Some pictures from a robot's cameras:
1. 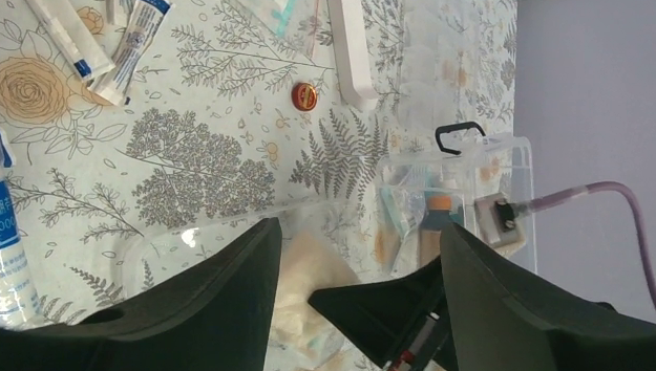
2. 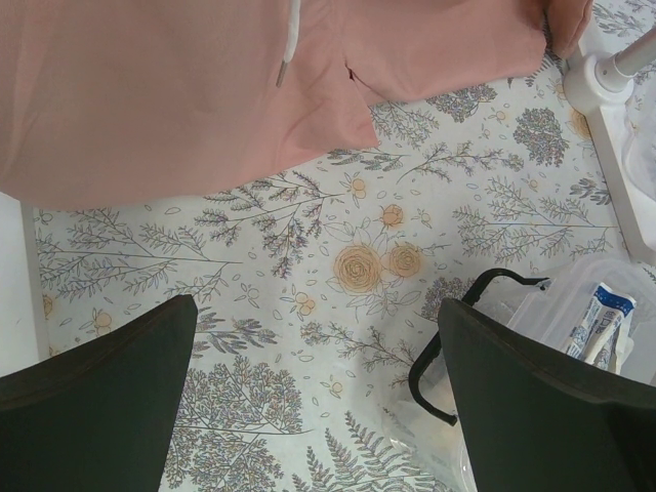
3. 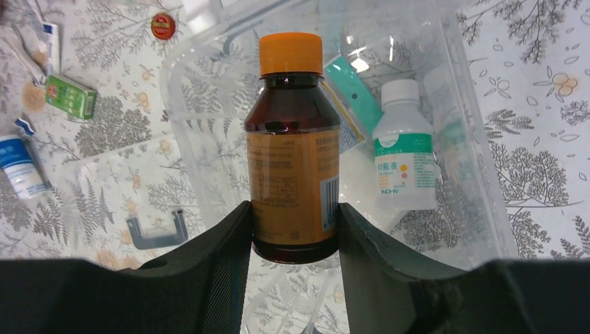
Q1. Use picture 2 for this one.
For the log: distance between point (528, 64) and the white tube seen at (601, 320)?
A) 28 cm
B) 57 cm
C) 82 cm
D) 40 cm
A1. A)

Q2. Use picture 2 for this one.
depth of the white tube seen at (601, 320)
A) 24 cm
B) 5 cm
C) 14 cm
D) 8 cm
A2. A)

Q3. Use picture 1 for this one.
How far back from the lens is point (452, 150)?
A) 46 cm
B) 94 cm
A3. A)

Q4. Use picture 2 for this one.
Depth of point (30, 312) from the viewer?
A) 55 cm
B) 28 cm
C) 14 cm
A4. B)

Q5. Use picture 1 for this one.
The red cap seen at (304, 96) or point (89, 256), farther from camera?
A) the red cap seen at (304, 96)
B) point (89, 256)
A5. A)

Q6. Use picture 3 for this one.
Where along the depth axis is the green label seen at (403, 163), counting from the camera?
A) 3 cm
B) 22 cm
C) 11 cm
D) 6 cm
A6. B)

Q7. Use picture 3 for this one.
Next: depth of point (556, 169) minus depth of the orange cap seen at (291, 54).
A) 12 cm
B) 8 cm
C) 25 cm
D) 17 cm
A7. A)

